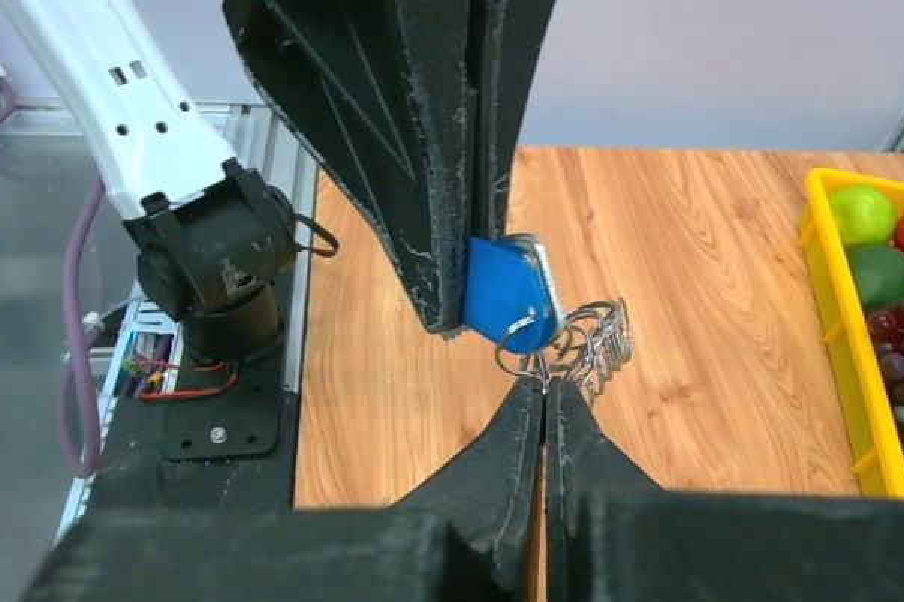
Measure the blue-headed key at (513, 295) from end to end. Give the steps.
Physical size ≈ 2.5 cm
Endpoints: (513, 235), (513, 352)
Size in the image = 352 − 235 = 117 px
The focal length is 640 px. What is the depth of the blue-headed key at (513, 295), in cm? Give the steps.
Distance = focal length × physical size ÷ size in the image = 640 × 2.5 ÷ 117 = 13.7 cm
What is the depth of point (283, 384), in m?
0.461
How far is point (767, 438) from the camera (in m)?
0.496
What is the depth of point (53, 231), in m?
0.521
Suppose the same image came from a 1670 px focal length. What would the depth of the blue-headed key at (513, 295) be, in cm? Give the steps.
Distance = focal length × physical size ÷ size in the image = 1670 × 2.5 ÷ 117 = 35.7 cm
